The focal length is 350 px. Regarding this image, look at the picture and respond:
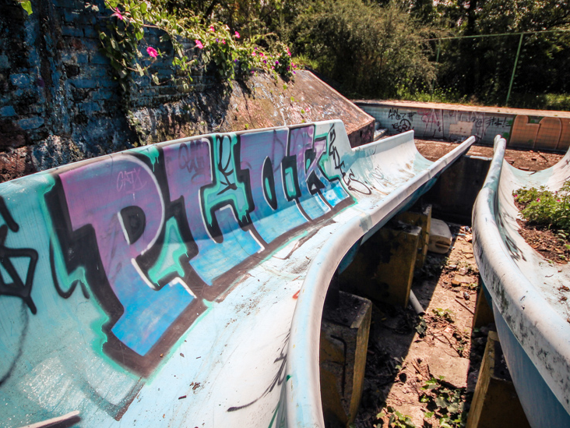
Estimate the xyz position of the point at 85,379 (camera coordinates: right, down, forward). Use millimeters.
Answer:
(-1123, 945, 2120)

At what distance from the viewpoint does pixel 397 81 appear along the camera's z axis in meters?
16.1

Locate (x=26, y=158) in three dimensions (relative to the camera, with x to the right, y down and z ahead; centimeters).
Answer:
(-211, -45, 321)

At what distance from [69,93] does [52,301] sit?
7.34 feet

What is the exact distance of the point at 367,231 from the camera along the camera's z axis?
3506 mm

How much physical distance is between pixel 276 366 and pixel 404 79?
16.4 m

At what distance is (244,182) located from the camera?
398 centimetres

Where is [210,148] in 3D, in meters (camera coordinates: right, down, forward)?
(-0.68, -0.62, 3.49)

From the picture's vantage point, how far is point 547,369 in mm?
1657

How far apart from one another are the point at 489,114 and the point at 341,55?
8.12 metres

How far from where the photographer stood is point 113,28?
393cm

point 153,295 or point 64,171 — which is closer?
point 64,171

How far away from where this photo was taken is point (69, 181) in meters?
2.32

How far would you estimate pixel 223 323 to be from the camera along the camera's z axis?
2749mm

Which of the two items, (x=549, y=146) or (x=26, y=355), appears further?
(x=549, y=146)

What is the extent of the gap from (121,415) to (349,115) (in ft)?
27.3

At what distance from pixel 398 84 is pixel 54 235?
1650cm

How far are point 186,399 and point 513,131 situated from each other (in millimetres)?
11871

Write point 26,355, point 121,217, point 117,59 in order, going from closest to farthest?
point 26,355 → point 121,217 → point 117,59

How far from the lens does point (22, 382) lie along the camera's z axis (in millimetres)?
1932

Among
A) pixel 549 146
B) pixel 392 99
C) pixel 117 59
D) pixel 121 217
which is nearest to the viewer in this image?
pixel 121 217

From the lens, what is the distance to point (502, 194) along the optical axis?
226 inches

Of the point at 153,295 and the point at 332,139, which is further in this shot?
the point at 332,139
